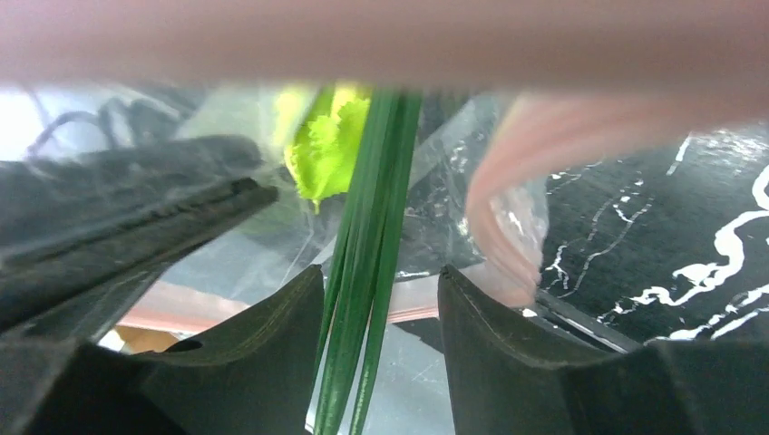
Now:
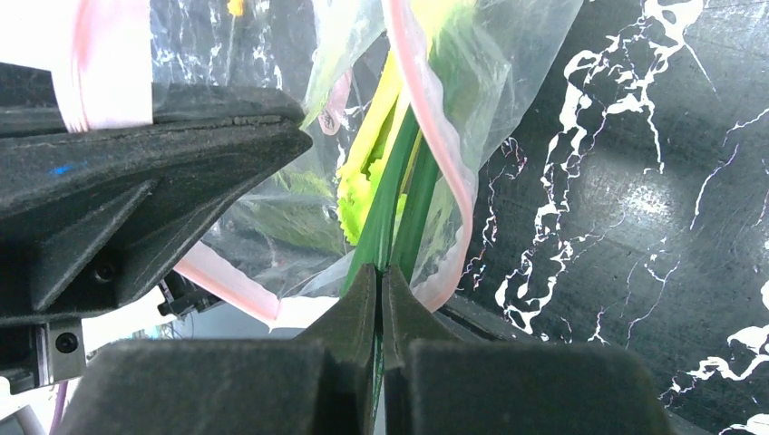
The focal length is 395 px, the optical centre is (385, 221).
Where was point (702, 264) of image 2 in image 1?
[670, 208]
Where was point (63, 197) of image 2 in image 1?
moved
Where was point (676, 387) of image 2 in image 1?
[618, 309]
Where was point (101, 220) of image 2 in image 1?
moved
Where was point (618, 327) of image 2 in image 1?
[576, 259]
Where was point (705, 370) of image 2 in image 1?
[648, 296]
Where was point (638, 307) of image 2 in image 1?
[600, 243]
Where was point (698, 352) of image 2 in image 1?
[645, 283]
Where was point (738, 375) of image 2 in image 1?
[674, 301]
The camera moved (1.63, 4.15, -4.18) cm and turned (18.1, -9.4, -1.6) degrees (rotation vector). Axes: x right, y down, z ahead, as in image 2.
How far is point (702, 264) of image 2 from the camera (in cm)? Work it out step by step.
Match in image 1: (670, 208)
Lens distortion: small
Corrected for the turn = (670, 208) rotated by (-18.1, 9.4, 1.6) degrees = (800, 355)
Parallax in x = 800 - 702 = 98 px
Pixels from centre = 800 - 385 = 415 px
Depth = (focal length * move right - pixels from centre * move ahead) / parallax = (395 * 1.63 - 415 * (-4.18)) / 98 = (643.85 - (-1734.7)) / 98 = 2378.55 / 98 = 24.3 cm
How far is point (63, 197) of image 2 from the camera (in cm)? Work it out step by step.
Match in image 1: it moved, so can't triangulate
Estimated depth ≈ 7.8 cm
